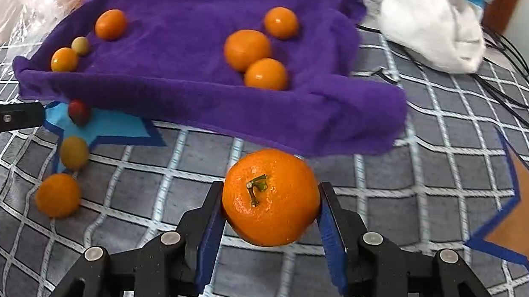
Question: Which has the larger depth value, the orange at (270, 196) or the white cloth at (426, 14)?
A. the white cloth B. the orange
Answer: A.

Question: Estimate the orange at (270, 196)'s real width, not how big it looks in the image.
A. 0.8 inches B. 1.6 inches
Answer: B.

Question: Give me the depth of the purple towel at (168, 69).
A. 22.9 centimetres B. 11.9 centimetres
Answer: A.

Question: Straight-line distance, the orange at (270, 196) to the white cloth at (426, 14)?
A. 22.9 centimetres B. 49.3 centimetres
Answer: A.

